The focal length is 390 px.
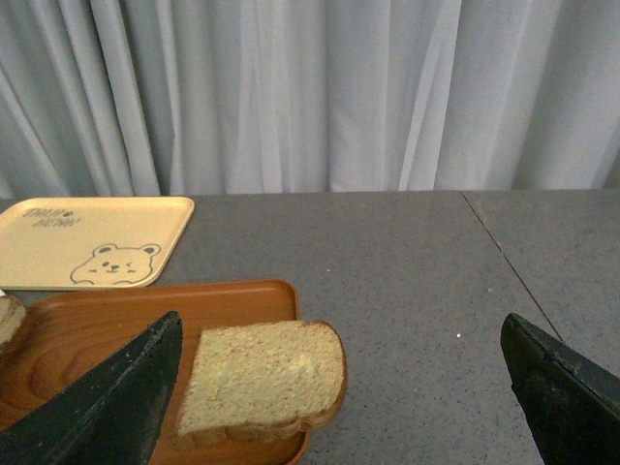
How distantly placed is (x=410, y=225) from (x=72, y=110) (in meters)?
0.56

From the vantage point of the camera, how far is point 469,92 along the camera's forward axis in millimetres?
578

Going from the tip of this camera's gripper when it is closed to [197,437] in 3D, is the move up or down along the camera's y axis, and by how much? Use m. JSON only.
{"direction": "down", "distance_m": 0.139}

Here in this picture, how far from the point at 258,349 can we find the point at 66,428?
309mm

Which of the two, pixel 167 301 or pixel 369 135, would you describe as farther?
pixel 369 135

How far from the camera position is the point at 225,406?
12.45 inches

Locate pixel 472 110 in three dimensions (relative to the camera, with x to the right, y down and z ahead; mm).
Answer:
(251, -195, 594)

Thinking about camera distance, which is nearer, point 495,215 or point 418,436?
point 418,436

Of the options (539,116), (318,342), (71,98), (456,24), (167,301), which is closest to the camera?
(318,342)

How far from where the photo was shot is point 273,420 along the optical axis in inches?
11.86

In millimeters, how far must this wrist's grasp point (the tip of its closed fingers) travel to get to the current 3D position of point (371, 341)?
321

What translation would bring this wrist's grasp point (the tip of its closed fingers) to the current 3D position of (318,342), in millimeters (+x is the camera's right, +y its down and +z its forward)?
(-1, 75, 257)

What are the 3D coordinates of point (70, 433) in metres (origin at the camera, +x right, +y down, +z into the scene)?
(-0.038, 0.031, 0.061)

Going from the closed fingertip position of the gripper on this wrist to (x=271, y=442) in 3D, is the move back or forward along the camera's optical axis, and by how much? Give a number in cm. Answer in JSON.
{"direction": "forward", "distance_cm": 21.5}

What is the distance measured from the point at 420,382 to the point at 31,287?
0.47 meters

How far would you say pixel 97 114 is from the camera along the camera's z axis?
0.60 meters

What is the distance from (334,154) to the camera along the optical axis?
637mm

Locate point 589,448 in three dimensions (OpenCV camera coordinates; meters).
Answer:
(0.052, 0.040, 0.072)

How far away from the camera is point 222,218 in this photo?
622mm

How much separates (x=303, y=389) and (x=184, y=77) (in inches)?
18.98

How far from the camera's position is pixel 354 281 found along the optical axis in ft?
1.59

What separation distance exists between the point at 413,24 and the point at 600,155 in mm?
399

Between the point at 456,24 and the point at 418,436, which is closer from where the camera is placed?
the point at 418,436

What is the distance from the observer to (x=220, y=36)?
1.765 feet

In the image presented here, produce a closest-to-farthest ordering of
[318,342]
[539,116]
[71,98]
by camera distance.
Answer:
[318,342], [71,98], [539,116]

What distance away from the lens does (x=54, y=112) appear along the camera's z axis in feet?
2.03

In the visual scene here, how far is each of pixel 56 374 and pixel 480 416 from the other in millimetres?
398
